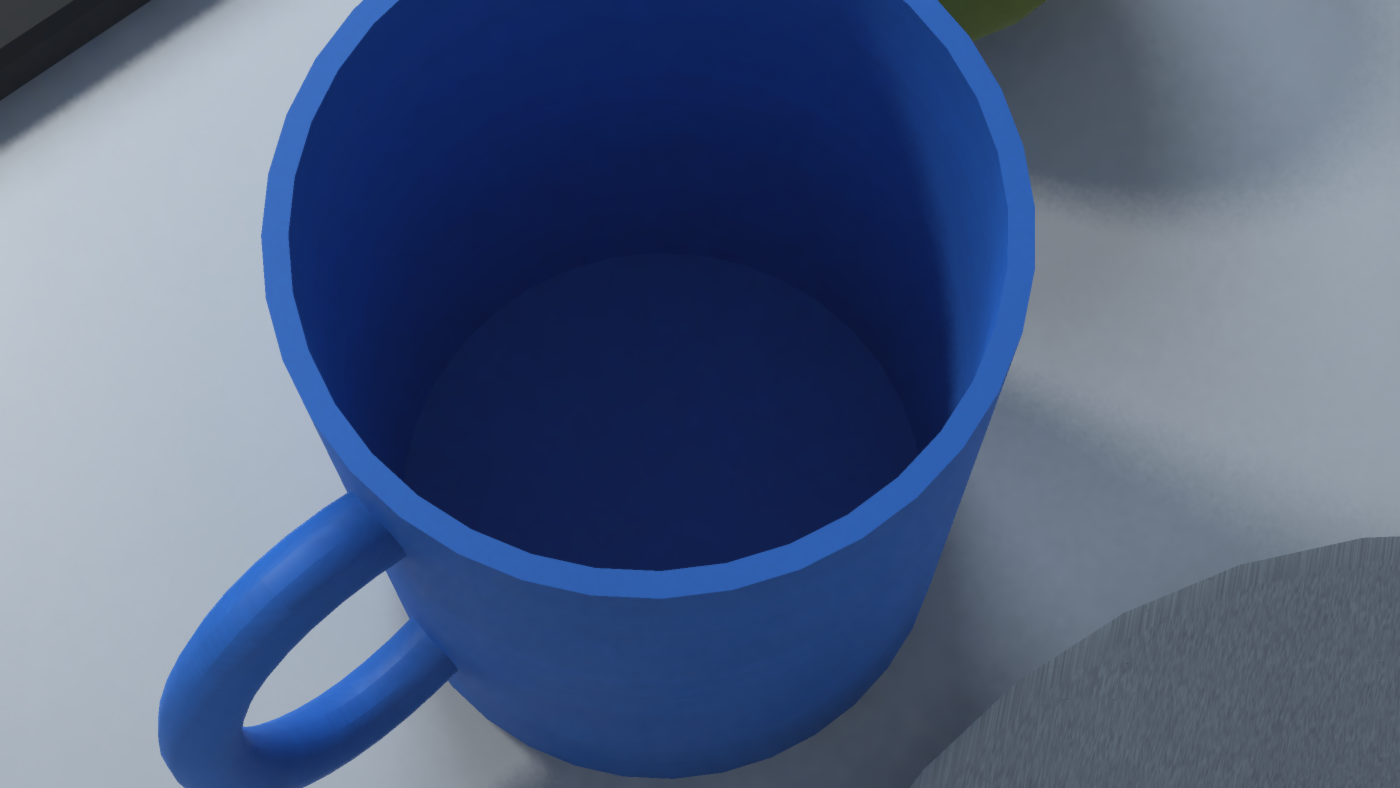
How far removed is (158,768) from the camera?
1.184ft

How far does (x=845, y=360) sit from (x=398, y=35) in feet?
0.382

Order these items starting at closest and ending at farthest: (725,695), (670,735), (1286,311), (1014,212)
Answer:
(1014,212) < (725,695) < (670,735) < (1286,311)

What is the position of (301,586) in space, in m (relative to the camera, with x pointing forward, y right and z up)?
(0.270, -0.044, -0.021)

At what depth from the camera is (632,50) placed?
1.036 ft

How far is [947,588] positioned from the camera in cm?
37.0

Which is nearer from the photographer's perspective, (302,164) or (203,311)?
(302,164)

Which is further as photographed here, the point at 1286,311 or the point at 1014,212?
the point at 1286,311

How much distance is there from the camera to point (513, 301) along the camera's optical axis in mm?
380

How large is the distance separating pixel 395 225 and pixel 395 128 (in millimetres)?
22

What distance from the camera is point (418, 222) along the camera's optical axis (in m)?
0.328

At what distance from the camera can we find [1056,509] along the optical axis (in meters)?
0.374

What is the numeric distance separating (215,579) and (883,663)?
103 millimetres

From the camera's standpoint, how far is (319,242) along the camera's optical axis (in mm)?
287

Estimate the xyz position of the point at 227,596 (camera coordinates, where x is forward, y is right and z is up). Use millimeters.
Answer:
(272, -53, -23)

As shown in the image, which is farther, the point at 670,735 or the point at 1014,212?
the point at 670,735

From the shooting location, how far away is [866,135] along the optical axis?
31.5 centimetres

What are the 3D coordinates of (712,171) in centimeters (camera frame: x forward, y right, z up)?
(35.1, 0.2, 3.2)

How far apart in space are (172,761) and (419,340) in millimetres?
89

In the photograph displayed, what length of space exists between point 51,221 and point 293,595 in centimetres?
14.2

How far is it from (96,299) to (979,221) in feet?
0.529

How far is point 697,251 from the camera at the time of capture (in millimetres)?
382

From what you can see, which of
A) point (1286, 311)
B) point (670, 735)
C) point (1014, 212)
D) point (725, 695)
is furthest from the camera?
point (1286, 311)
